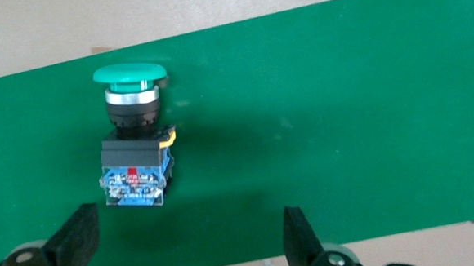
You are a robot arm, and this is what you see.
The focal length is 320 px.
Q: How far away is the green-capped button located at 131,139 from the hand's fingertips in cm?
A: around 5.1 cm
